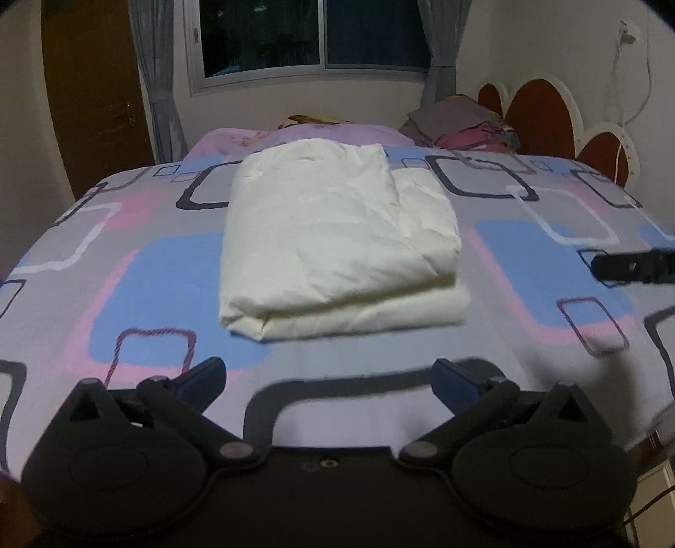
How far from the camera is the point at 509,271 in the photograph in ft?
1.347

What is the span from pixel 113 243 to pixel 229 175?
0.317 metres

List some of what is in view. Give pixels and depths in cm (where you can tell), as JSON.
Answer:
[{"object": "patterned bedspread", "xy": [160, 287], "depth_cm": 38.9}, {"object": "dark window", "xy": [312, 33]}, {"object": "cream quilt", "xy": [333, 244], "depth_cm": 29.9}, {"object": "headboard", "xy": [536, 113], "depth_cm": 135.0}]

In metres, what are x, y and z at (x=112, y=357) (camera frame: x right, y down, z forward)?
(-0.271, 0.084, 0.300)

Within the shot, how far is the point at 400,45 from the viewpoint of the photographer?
5.476ft

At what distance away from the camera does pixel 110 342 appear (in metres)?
0.314

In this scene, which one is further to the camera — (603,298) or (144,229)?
(144,229)

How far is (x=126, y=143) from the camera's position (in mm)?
1655

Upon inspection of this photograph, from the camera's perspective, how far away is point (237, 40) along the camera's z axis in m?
1.505

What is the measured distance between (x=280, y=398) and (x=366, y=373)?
0.085m

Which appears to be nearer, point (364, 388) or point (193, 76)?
point (364, 388)

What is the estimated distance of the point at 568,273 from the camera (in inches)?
16.13

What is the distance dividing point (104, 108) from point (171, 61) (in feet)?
1.952

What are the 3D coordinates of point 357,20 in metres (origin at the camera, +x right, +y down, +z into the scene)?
(0.135, -1.802, 1.530)

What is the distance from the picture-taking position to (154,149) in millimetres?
1712

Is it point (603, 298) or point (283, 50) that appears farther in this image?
point (283, 50)

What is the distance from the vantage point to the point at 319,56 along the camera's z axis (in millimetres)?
1678

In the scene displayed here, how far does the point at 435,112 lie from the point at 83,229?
196.0 cm
